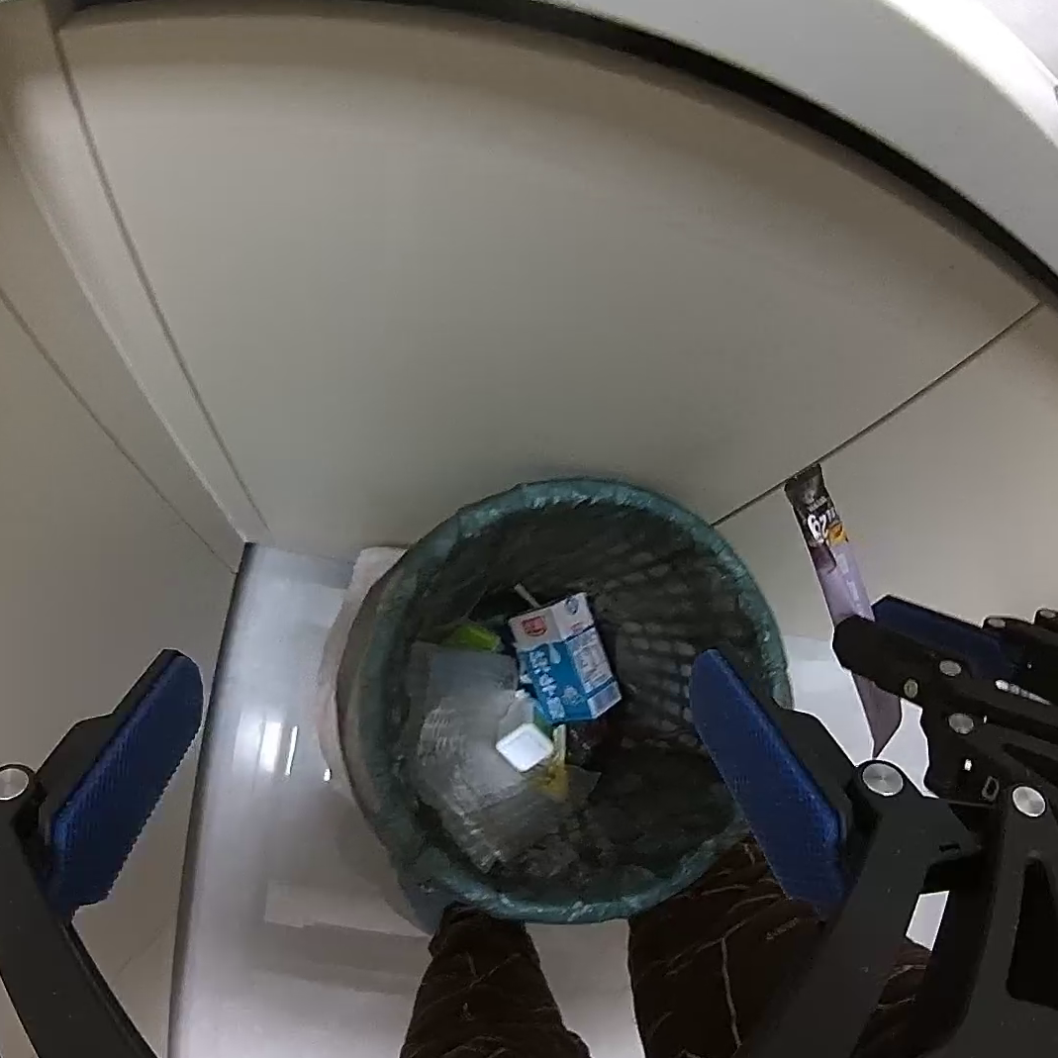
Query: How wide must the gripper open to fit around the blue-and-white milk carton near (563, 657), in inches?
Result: Around 3.2 in
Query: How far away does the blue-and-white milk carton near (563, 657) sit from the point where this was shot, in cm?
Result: Around 50.4 cm
